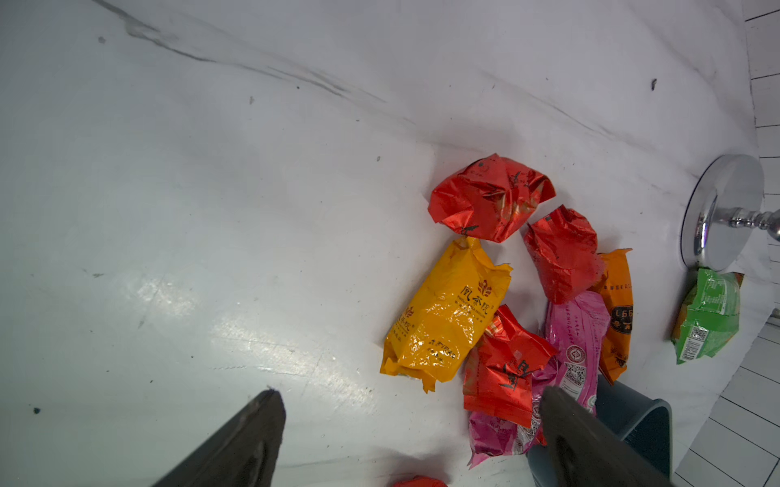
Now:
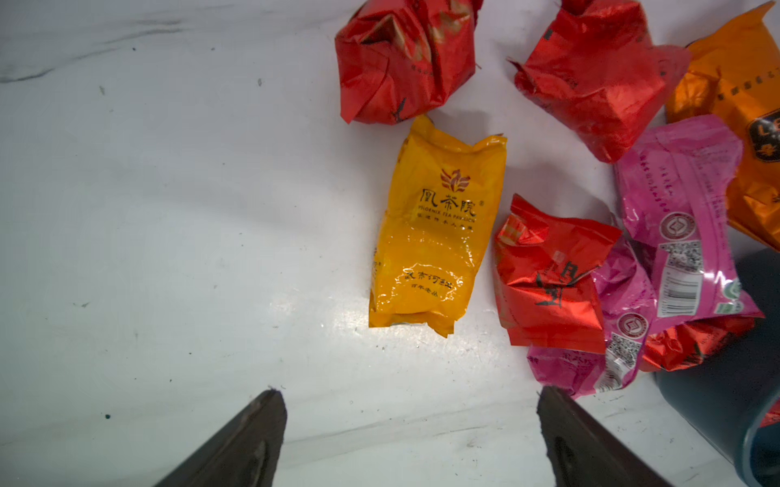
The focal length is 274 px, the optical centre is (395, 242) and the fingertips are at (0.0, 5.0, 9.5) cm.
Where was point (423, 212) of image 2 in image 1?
[459, 301]
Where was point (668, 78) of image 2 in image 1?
[597, 277]
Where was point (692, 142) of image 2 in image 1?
[590, 307]
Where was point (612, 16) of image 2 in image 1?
[583, 232]
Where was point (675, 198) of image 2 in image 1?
[579, 338]
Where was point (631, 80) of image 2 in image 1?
[584, 271]
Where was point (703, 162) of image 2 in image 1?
[595, 322]
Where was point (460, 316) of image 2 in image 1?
[446, 380]
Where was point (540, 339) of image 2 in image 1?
[488, 408]
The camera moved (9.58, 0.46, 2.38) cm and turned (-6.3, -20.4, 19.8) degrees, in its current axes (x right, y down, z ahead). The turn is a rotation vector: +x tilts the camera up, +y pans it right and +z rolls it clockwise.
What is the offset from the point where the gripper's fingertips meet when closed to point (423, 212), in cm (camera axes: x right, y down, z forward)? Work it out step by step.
In image 1: (459, 301)
Lens distortion: small
With the camera's turn undone = (459, 301) rotated by (6.3, 20.4, -19.8) degrees = (588, 230)
Shift in x = 588 - 423 = 165 px
Pixels from centre = 588 - 395 = 193 px
Depth = (focal length · move right - pixels from centre · move ahead) / shift = (274 · 9.58 - 193 · 2.38) / 165 = (2624.92 - 459.34) / 165 = 2165.58 / 165 = 13.1 cm
Right of the camera = (x - centre x) · depth / focal length = (423 - 395) · 13.1 / 274 = 1.3 cm
Down from the camera = (y - centre y) · depth / focal length = (212 - 242) · 13.1 / 274 = -1.4 cm
From the fingertips = (right, down, depth) - fingertips = (1.3, -1.4, 13.1) - (0.0, 5.0, 9.5) = (1.3, -6.4, 3.6) cm
Is that point where the fingertips would close? no
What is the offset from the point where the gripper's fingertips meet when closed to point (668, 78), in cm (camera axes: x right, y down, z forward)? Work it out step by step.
In image 1: (597, 277)
Lens distortion: small
With the camera's turn undone = (597, 277) rotated by (6.3, 20.4, -19.8) degrees = (809, 130)
Shift in x = 809 - 668 = 141 px
Pixels from centre = 809 - 395 = 414 px
Depth = (focal length · move right - pixels from centre · move ahead) / shift = (274 · 9.58 - 414 · 2.38) / 141 = (2624.92 - 985.32) / 141 = 1639.6 / 141 = 11.6 cm
Right of the camera ≈ 11.6 cm
Down from the camera ≈ -6.5 cm
From the fingertips = (right, down, depth) - fingertips = (11.6, -6.5, 11.6) - (0.0, 5.0, 9.5) = (11.6, -11.5, 2.1) cm
Is that point where the fingertips would close? no
